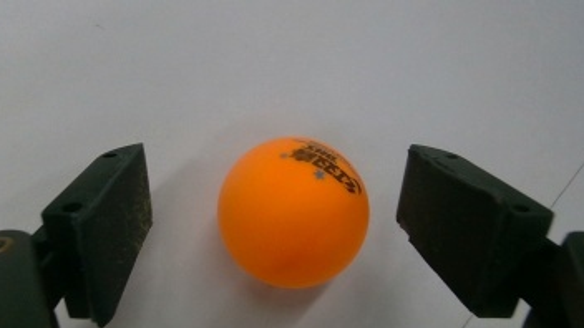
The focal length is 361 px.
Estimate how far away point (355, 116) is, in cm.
13.4
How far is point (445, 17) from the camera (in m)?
0.158
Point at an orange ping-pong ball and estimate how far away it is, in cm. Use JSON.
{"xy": [294, 214], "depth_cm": 8.1}
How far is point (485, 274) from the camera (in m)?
0.070
